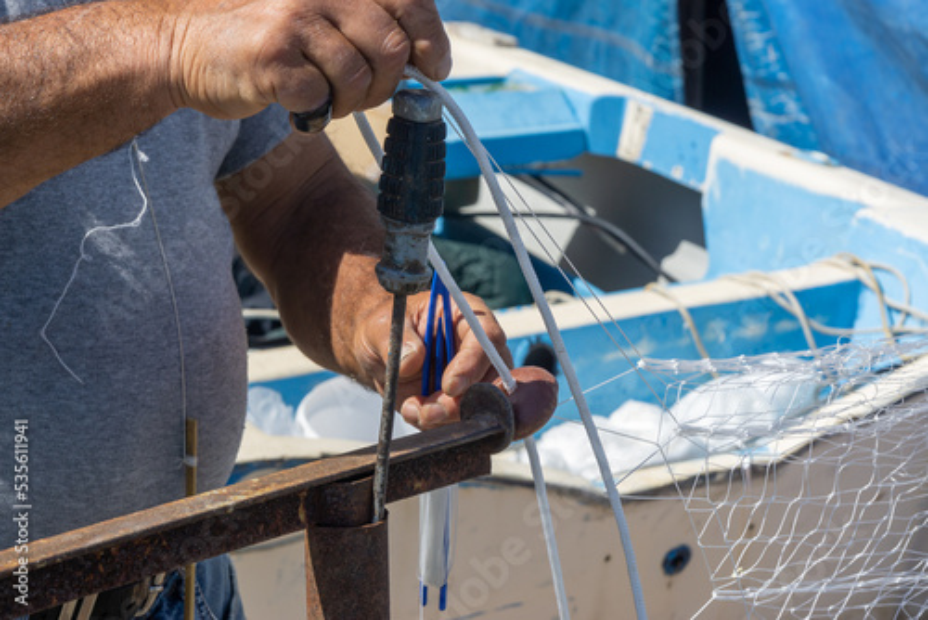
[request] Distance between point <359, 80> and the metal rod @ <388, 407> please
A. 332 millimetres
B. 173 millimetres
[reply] B
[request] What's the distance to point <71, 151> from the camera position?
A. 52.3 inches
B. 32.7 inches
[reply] B
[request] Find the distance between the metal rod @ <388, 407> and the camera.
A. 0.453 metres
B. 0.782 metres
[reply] B
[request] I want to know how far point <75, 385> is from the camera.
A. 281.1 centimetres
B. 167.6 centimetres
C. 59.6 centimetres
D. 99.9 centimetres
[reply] D
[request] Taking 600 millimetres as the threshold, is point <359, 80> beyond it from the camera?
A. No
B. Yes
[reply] B
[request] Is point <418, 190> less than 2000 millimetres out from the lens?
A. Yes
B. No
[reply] A
